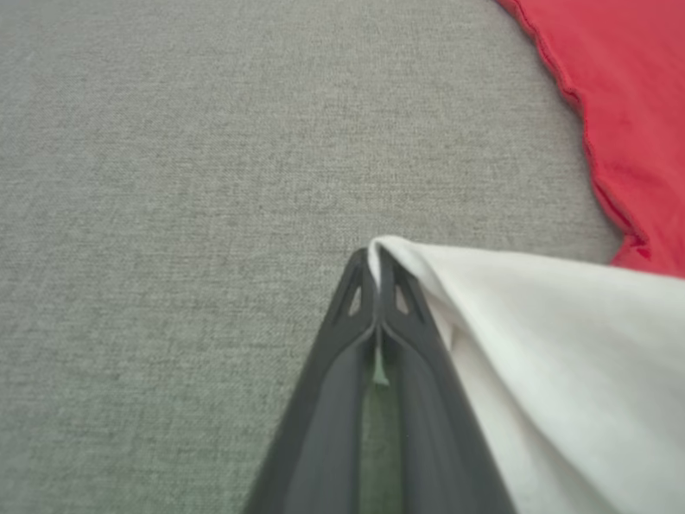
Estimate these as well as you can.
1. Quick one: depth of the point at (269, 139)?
The depth is 0.157 m.
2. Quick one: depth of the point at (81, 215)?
The depth is 0.140 m.
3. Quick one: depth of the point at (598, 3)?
The depth is 0.221 m.
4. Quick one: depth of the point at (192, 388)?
The depth is 0.107 m.
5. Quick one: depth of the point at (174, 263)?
The depth is 0.127 m.
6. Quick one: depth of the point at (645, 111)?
The depth is 0.153 m.
